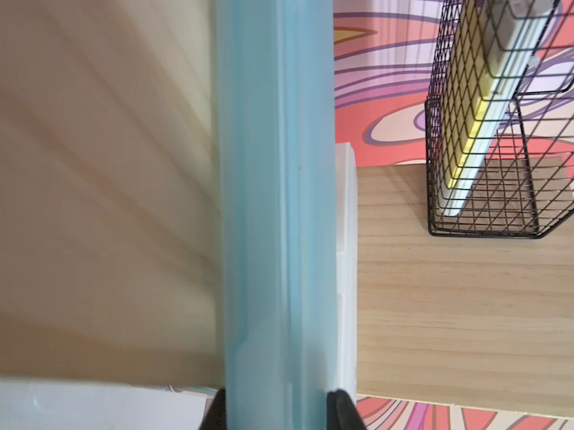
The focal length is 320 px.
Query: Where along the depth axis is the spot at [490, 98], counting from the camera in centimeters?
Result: 15.9 centimetres
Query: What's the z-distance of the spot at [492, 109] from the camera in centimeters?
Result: 16.3 centimetres
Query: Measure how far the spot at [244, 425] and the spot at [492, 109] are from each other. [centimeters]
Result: 17.5 centimetres
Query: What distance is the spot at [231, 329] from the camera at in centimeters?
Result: 7.8 centimetres
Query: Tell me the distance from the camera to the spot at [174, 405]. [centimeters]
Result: 50.2 centimetres
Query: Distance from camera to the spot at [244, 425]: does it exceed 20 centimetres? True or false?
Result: False
